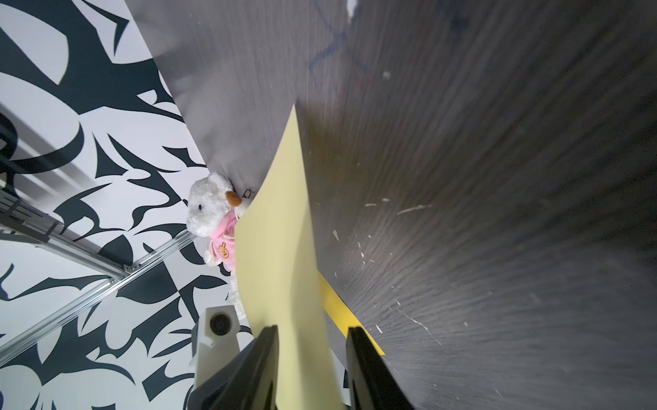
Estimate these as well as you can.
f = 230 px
Input: How far does the camera sit from the point at (115, 276)?
Output: 74.5cm
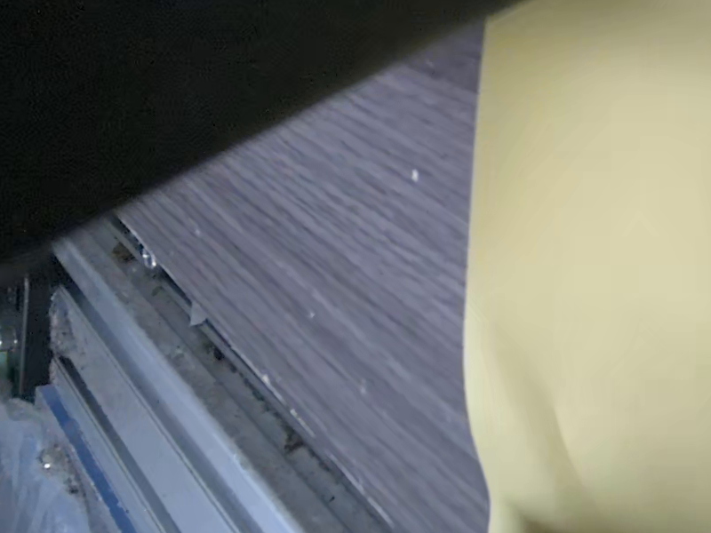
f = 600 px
Input: How far does the camera sit from the point at (689, 198)?
Output: 6.9cm
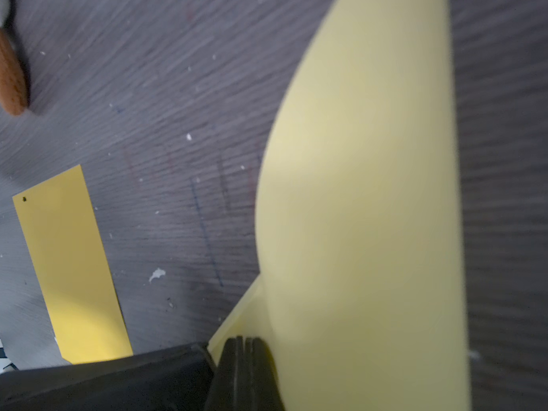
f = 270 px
Input: How far does the camera sit from the point at (56, 332)?
Output: 22.7cm
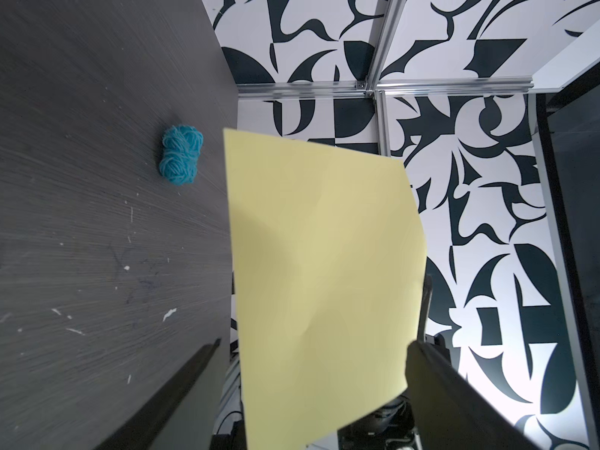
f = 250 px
Input: How far does the camera sit from the point at (185, 236)?
Output: 43.3cm
